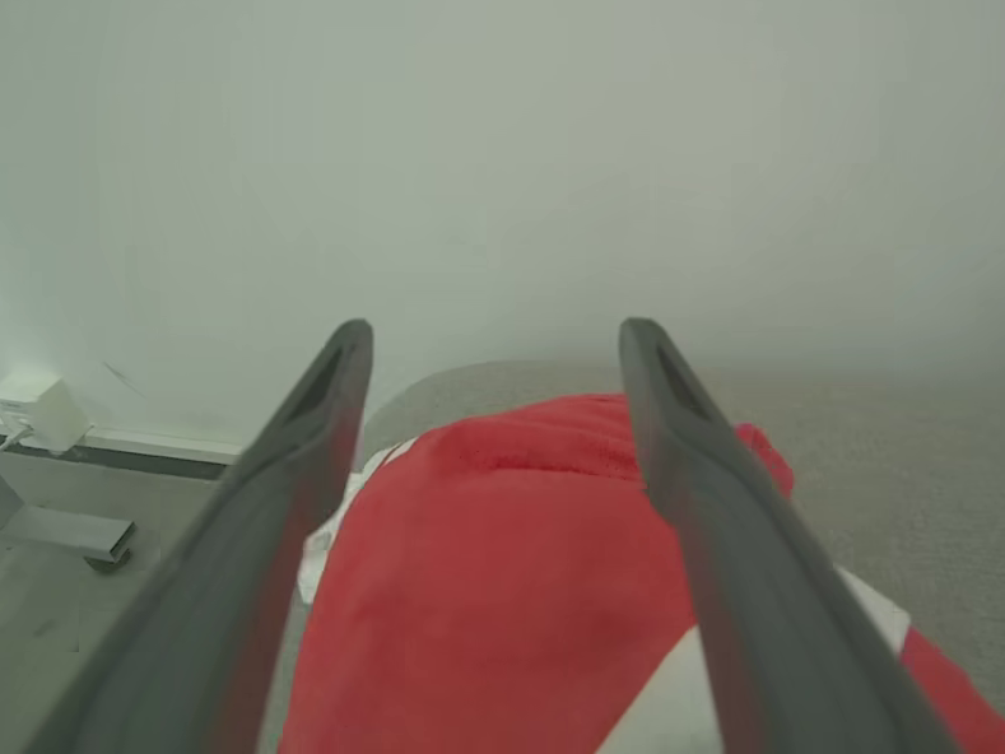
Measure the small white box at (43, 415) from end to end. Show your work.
Actual span: about 11.5 cm
Edge pixels: (12, 376), (69, 448)
Apparent span = sqrt((69 - 12)^2 + (448 - 376)^2) = 92 px
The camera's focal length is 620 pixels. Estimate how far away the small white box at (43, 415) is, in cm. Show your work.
Depth = focal length * actual span / apparent span = 620 * 11.5 / 92 = 77.5 cm
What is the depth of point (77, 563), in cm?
70.9
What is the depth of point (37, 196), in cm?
60.2
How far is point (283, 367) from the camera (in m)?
0.650
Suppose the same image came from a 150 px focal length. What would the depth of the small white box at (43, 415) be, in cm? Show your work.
Depth = focal length * actual span / apparent span = 150 * 11.5 / 92 = 18.8 cm
